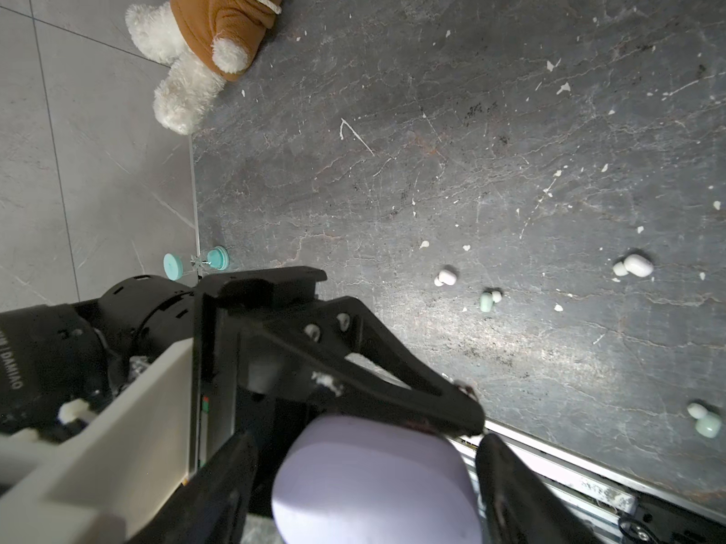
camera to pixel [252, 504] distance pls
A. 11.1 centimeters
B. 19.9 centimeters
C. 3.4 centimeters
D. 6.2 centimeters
A
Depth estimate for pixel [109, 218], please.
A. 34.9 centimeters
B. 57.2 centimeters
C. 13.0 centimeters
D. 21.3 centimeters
B
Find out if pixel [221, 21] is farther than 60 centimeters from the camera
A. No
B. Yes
A
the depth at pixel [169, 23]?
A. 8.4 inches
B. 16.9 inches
B
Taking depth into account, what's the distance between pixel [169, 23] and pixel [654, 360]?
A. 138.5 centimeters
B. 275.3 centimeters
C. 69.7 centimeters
C
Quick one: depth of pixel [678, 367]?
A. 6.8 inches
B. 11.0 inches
B
